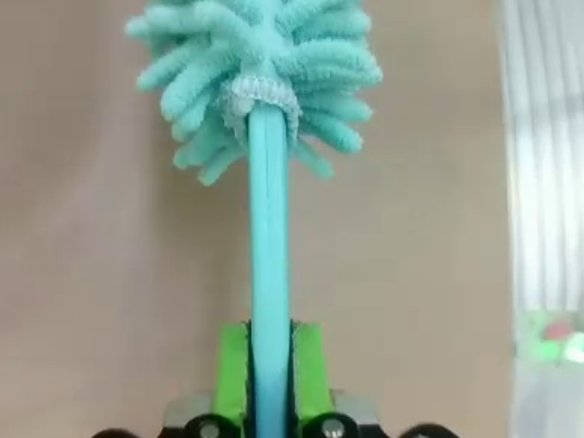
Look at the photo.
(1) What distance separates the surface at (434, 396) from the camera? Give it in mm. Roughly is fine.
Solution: About 357 mm.
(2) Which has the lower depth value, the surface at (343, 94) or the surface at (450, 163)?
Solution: The surface at (343, 94).
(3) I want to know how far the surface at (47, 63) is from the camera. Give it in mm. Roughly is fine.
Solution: About 339 mm.
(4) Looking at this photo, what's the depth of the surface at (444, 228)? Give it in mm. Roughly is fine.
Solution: About 381 mm.
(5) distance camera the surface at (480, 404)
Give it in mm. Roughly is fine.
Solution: About 363 mm.
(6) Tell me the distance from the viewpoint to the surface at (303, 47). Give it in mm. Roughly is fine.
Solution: About 135 mm.
